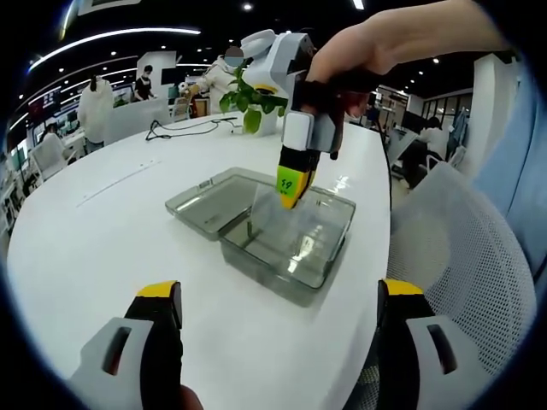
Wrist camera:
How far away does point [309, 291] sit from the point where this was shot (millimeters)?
138

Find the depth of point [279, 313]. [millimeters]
154

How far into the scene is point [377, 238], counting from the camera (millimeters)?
256

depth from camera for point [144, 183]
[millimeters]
321

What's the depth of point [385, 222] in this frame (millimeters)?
294

